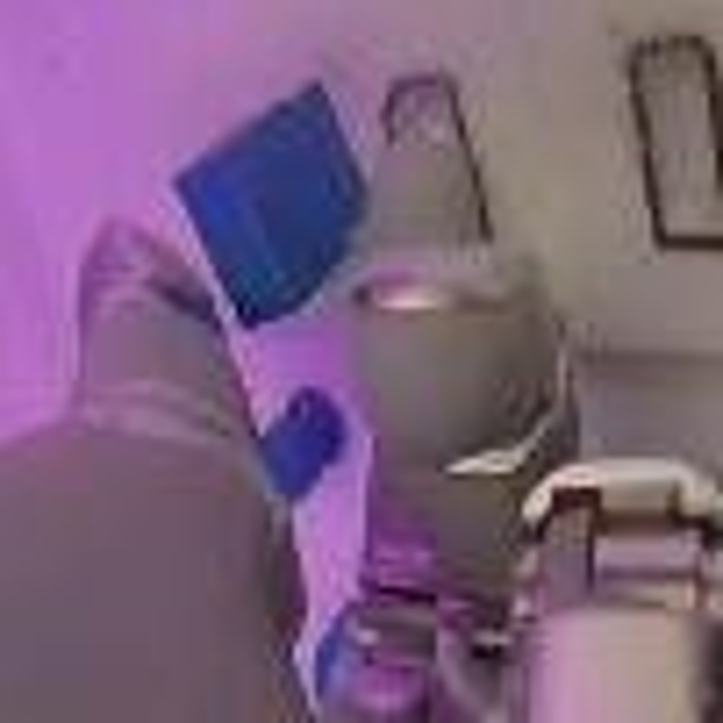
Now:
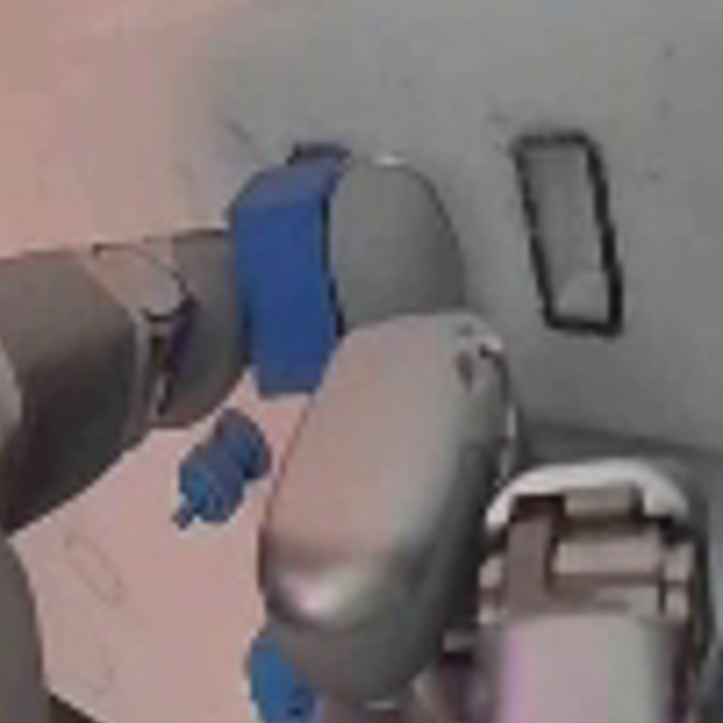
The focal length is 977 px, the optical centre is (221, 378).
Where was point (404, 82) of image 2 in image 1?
[513, 1]
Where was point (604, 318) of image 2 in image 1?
[717, 232]
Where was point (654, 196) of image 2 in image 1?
out of view
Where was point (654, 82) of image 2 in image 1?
out of view
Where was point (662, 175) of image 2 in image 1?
out of view
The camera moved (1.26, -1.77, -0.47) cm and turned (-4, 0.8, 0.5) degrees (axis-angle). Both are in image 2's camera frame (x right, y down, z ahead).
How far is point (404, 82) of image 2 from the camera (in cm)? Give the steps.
Match in image 1: (513, 1)
Lens distortion: too large to triangulate
Depth by eye: about 12.5 cm
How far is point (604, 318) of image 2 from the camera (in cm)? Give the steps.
Match in image 1: (717, 232)
Lens distortion: too large to triangulate
Depth by eye: about 12.2 cm
